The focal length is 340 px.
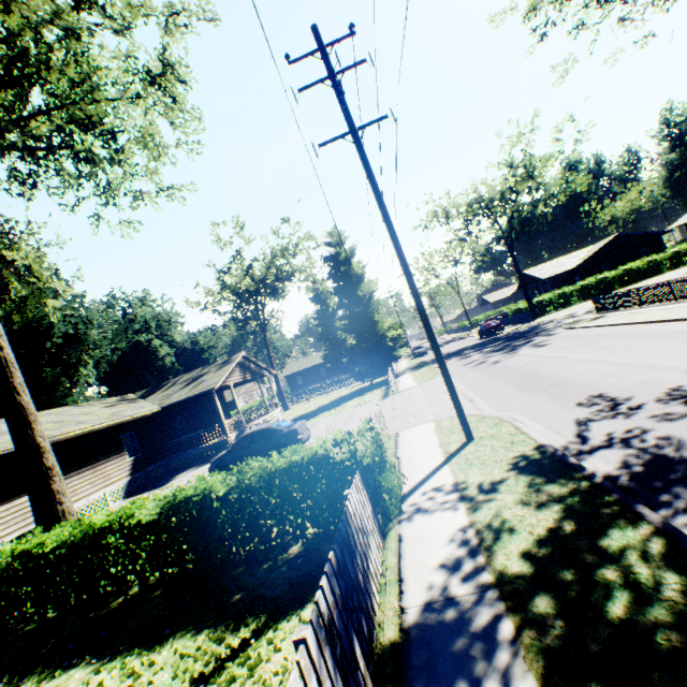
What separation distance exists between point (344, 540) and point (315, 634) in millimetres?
1360

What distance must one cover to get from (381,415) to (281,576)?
21.5ft

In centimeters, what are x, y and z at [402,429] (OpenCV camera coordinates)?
(211, 312, 1240)

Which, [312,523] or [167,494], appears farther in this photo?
[167,494]

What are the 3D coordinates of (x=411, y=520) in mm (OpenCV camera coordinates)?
(1200, 3108, 6047)

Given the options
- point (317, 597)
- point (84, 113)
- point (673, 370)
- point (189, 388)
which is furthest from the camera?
point (189, 388)

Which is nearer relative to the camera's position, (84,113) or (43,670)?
(43,670)

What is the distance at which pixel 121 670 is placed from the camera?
4.91 meters

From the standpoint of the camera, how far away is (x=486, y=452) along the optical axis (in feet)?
25.4

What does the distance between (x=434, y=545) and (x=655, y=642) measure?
265cm

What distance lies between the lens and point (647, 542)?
378 cm

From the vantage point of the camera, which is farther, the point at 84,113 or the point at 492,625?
the point at 84,113

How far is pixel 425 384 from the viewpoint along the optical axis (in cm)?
2123

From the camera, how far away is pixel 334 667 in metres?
2.78

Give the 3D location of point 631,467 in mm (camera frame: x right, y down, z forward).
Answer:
(4566, 1964, 5441)

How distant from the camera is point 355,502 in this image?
199 inches

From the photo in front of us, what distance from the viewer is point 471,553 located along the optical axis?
4.64 meters

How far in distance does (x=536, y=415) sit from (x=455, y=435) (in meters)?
2.16

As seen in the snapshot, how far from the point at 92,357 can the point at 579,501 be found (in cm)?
3749

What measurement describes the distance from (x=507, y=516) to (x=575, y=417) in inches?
174

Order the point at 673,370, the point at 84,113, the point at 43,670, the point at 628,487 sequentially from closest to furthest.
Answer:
the point at 628,487 → the point at 43,670 → the point at 673,370 → the point at 84,113

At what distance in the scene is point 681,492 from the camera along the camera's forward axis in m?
4.52

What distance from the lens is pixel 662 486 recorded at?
4750 millimetres
